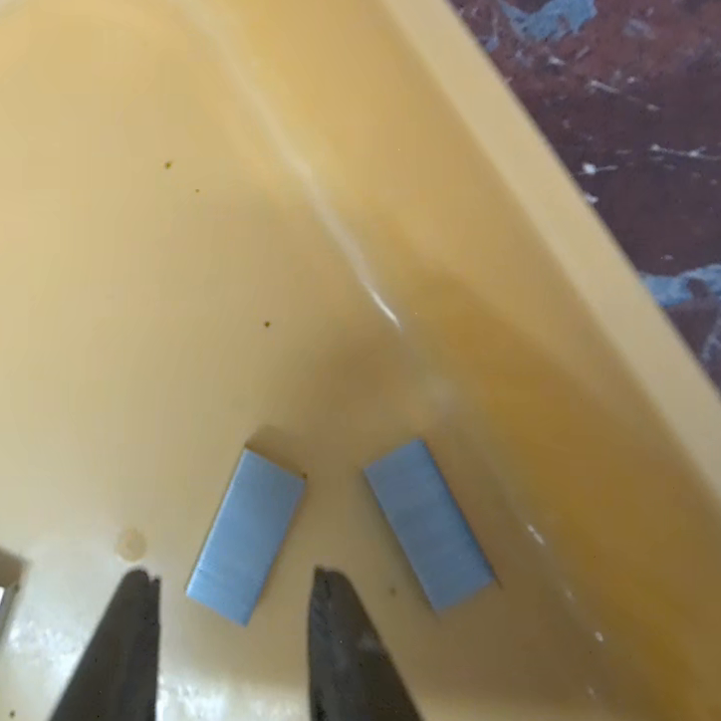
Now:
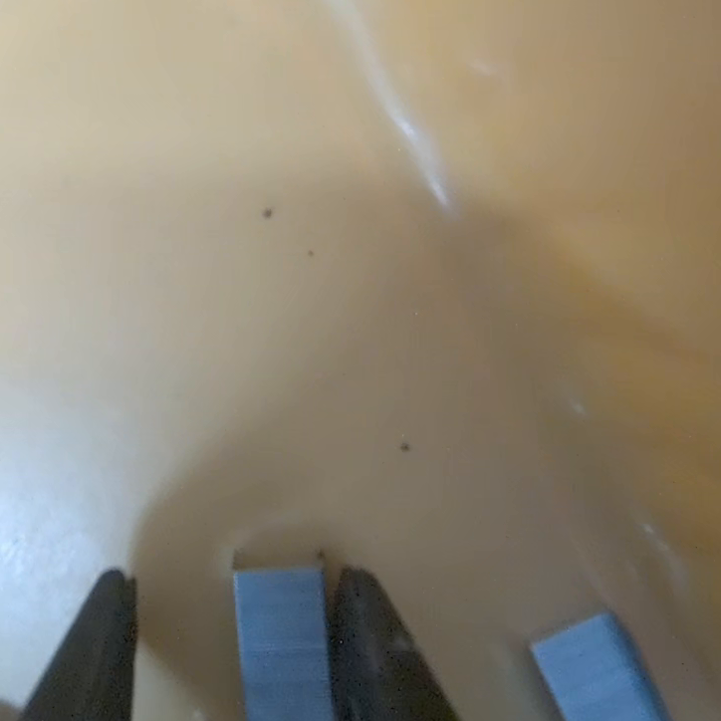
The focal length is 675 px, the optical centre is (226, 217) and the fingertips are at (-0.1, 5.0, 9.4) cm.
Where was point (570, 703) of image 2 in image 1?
[392, 509]
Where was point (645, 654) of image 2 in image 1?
[447, 471]
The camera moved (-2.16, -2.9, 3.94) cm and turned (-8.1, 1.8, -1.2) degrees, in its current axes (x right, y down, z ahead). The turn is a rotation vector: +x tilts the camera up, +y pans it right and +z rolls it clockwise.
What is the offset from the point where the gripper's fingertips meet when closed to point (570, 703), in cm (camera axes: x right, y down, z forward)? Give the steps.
Same point in image 1: (392, 509)
Lens distortion: small
With the camera's turn undone = (392, 509) rotated by (8.1, -1.8, 1.2) degrees = (357, 403)
Shift in y = 403 − 703 = -300 px
Pixels from centre = 403 − 217 = 186 px
Depth = (focal length × move down − pixels from centre × move ahead) ÷ shift = (675 × (-2.9) − 186 × 3.94) ÷ (-300) = (-1957.5 − 732.84) ÷ (-300) = -2690.34 ÷ (-300) = 9.0 cm
Right of the camera ≈ 4.6 cm
Down from the camera ≈ 6.1 cm
From the fingertips = (right, down, depth) − fingertips = (4.6, 6.1, 9.0) − (-0.1, 5.0, 9.4) = (4.7, 1.1, -0.4) cm
Is that point where the fingertips would close? maybe
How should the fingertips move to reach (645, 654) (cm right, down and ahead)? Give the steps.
Same point in image 1: (447, 471)
Lens distortion: small
With the camera's turn undone = (447, 471) rotated by (8.1, -1.8, 1.2) degrees = (411, 369)
Shift in y = 369 − 654 = -285 px
Pixels from centre = 369 − 217 = 152 px
Depth = (focal length × move down − pixels from centre × move ahead) ÷ shift = (675 × (-2.9) − 152 × 3.94) ÷ (-285) = (-1957.5 − 598.88) ÷ (-285) = -2556.38 ÷ (-285) = 9.0 cm
Right of the camera ≈ 5.6 cm
Down from the camera ≈ 5.5 cm
From the fingertips = (right, down, depth) − fingertips = (5.6, 5.5, 9.0) − (-0.1, 5.0, 9.4) = (5.7, 0.5, -0.4) cm
Is that point where the fingertips would close? no
